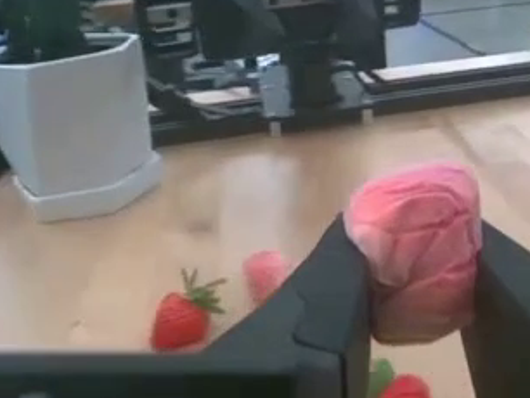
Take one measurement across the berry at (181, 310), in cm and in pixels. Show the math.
Actual size ≈ 3.3 cm
Opposite edges: (163, 298), (208, 328)
Apparent size = sqrt((208 - 163)^2 + (328 - 298)^2) = 54 px
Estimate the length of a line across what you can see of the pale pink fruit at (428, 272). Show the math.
Actual size ≈ 2.7 cm
Opposite edges: (402, 172), (445, 335)
Apparent size = sqrt((445 - 402)^2 + (335 - 172)^2) = 169 px
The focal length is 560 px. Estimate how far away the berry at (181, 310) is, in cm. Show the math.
Distance from the camera = focal length * actual size / apparent size = 560 * 3.3 / 54 = 34.2 cm
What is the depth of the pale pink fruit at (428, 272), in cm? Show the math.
Distance from the camera = focal length * actual size / apparent size = 560 * 2.7 / 169 = 8.9 cm
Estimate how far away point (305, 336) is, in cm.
6.2
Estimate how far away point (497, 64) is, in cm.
76.3
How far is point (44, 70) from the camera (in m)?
0.44
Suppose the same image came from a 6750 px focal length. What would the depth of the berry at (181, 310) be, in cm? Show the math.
Distance from the camera = focal length * actual size / apparent size = 6750 * 3.3 / 54 = 412.5 cm
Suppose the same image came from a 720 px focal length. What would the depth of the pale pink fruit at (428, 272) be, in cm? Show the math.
Distance from the camera = focal length * actual size / apparent size = 720 * 2.7 / 169 = 11.5 cm
